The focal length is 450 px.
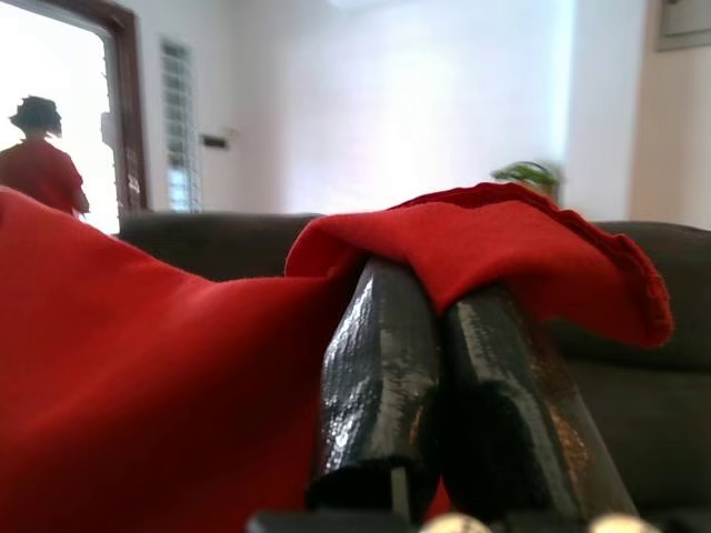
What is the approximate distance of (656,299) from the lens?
7.9cm

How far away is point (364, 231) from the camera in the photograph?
0.08m

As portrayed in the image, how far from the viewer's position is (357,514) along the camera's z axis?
0.05m

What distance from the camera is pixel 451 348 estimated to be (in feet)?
0.19

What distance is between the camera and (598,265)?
0.249ft

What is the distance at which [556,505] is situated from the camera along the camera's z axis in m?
0.06

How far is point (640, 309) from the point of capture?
80mm
